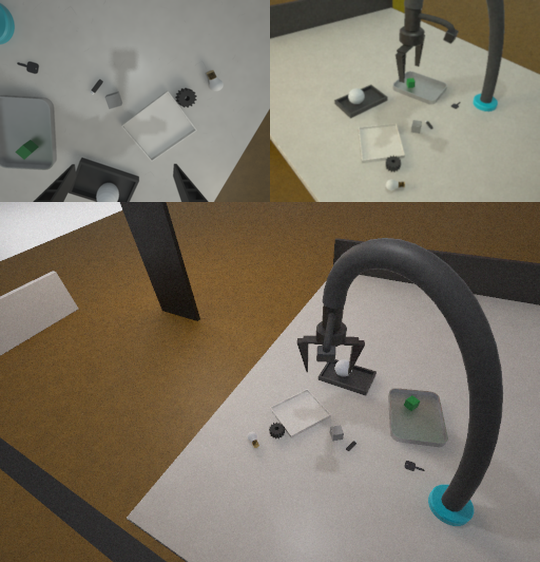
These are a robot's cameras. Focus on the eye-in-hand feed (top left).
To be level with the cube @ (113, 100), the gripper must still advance 7.9 in.
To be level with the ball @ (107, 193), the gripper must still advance 7.0 in.
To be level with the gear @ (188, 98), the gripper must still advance 8.6 in.
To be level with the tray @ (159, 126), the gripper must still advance 9.0 in.
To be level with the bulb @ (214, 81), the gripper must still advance 8.3 in.
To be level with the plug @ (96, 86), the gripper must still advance 8.8 in.
